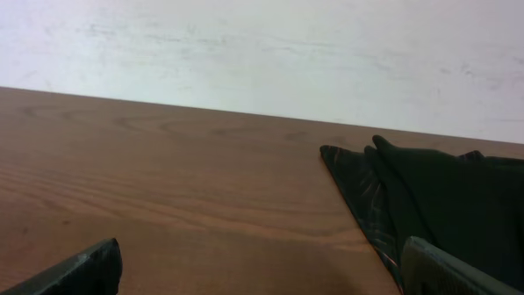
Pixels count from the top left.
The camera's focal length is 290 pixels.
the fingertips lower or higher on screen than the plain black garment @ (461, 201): Lower
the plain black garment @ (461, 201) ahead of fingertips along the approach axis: 233 mm
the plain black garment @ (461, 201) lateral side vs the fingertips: Right
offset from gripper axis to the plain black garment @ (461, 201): Right: 255 mm, then down: 129 mm
